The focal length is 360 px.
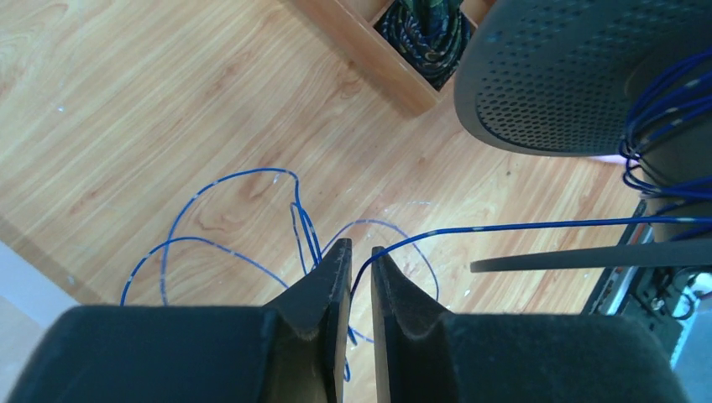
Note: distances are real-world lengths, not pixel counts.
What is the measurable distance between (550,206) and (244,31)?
367mm

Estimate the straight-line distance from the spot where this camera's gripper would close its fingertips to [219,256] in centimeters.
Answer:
18.6

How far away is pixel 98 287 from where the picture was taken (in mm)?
264

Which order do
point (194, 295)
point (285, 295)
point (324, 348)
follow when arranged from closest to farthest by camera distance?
point (324, 348) → point (285, 295) → point (194, 295)

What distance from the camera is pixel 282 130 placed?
0.319 meters

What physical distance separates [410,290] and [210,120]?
26.5 cm

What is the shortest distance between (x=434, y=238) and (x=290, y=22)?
0.244 m

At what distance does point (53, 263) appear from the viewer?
25.6 cm

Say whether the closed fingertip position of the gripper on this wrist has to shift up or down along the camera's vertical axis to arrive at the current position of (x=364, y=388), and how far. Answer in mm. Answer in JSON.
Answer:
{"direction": "down", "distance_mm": 146}

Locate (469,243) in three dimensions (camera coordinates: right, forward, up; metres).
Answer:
(0.111, 0.373, -0.039)

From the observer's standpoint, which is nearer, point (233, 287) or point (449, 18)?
point (233, 287)

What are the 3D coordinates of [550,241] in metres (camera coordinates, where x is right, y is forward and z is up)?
(0.213, 0.409, -0.041)

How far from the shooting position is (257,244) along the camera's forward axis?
304 mm

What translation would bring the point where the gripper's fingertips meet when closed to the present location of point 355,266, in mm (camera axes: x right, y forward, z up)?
(-6, 182, -37)

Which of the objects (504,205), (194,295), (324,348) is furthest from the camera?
(504,205)

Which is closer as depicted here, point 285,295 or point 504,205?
point 285,295

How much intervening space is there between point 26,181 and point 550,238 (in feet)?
1.578

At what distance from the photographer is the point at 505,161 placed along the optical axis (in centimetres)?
39.7

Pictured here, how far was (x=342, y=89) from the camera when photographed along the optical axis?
1.119 feet

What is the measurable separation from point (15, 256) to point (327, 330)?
292mm

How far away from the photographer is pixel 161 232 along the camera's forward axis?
281 mm

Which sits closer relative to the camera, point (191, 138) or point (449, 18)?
point (191, 138)

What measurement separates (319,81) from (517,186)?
0.787 feet

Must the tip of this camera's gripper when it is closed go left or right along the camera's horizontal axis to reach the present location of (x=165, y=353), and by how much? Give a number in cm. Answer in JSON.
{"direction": "left", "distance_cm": 1.7}

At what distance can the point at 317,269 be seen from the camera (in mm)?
110

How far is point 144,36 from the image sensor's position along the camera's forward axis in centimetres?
28.8

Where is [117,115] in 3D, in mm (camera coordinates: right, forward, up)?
(-189, 277, 70)
